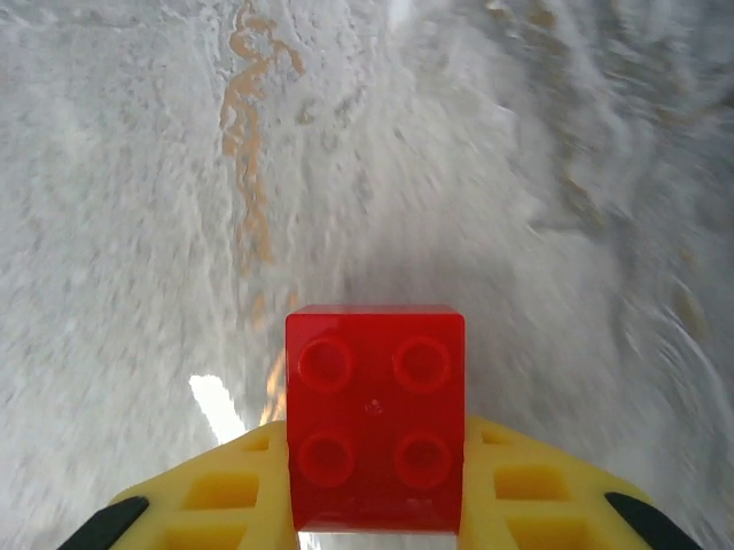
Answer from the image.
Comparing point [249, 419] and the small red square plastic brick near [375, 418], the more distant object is point [249, 419].
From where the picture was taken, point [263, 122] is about eleven centimetres away.
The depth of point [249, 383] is eleven centimetres.
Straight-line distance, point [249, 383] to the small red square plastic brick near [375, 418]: five centimetres.
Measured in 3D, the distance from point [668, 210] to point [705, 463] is six centimetres.
